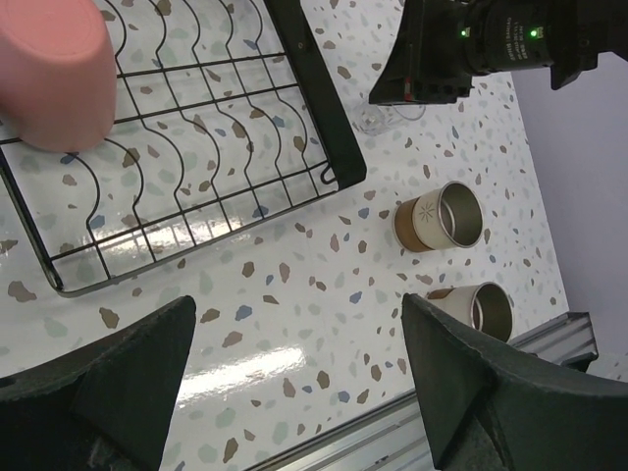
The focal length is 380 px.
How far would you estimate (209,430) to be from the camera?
1.090ft

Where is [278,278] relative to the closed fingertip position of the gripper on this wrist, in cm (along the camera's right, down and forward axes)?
(-3.5, 1.6, 24.3)

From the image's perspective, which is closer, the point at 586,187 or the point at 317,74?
the point at 317,74

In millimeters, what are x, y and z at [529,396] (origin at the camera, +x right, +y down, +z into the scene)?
(34, 26, 62)

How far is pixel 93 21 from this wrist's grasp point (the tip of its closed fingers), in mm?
201

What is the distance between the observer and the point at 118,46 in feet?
1.136

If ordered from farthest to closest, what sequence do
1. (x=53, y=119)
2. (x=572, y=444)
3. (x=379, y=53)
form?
(x=379, y=53) > (x=53, y=119) > (x=572, y=444)

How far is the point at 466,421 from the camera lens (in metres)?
0.088

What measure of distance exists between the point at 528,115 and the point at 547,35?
21.69 inches

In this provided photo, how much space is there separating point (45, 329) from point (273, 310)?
0.187m

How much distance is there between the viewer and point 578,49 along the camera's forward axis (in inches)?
9.56

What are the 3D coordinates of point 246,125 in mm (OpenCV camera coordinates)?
(-77, -119, 402)

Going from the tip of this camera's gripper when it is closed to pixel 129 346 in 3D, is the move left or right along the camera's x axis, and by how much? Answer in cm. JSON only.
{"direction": "left", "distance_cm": 4.1}

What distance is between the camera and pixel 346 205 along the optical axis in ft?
1.487

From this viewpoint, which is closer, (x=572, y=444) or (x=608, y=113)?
(x=572, y=444)

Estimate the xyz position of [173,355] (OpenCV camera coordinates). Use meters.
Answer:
(-0.049, 0.039, 0.126)

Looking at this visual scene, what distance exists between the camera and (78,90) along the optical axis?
226mm

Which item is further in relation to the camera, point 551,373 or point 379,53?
point 379,53

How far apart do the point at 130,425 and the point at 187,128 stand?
0.322m

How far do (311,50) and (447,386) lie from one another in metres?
0.373

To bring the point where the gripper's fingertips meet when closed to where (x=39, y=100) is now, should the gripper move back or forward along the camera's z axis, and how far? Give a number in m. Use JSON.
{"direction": "forward", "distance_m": 0.078}

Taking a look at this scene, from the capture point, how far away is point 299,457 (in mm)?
368

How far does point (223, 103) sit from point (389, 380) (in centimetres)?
35.6

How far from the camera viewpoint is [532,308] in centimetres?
61.7

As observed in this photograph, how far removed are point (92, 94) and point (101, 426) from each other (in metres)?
0.224

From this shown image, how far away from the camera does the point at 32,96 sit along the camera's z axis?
0.730 ft

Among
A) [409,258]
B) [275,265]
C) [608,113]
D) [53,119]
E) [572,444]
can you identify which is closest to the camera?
[572,444]
